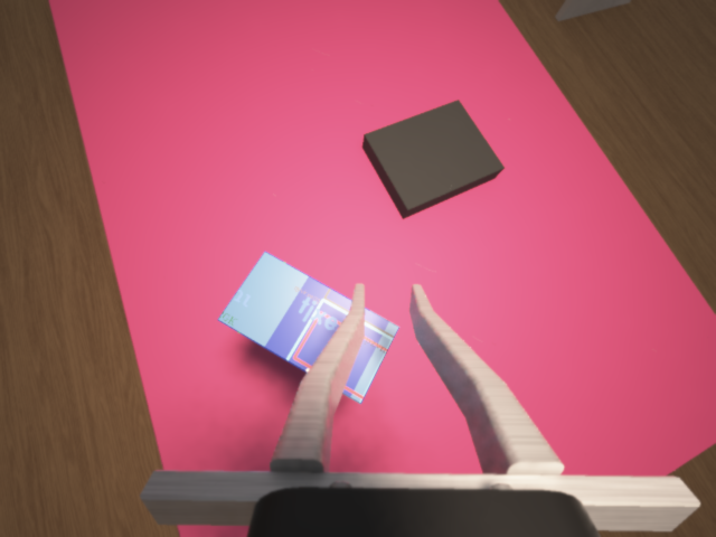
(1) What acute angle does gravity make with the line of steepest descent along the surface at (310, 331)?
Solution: 90 deg
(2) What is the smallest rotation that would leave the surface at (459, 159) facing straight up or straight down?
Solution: 0 deg
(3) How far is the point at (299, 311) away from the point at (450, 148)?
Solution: 31 centimetres
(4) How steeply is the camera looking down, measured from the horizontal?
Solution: 74 deg
